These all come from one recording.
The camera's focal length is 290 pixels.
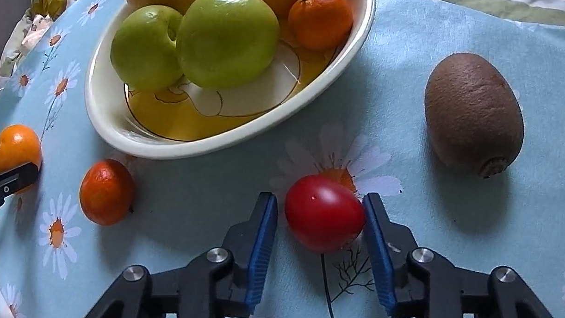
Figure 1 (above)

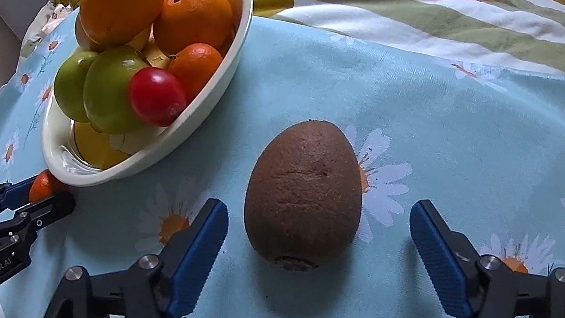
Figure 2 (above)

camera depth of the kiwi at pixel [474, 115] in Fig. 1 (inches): 4.2
